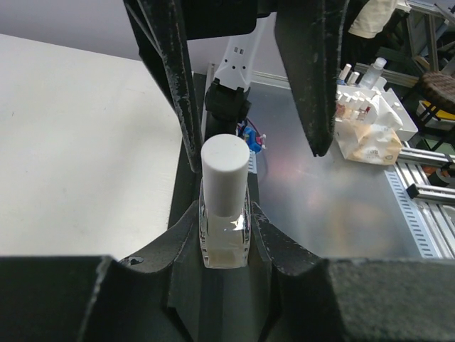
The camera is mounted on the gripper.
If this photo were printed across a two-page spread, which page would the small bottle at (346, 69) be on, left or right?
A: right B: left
A
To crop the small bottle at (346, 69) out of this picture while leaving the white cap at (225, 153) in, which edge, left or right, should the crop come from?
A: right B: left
A
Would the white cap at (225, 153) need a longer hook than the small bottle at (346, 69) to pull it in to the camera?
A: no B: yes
A
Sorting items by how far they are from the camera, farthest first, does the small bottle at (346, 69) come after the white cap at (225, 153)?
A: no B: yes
A
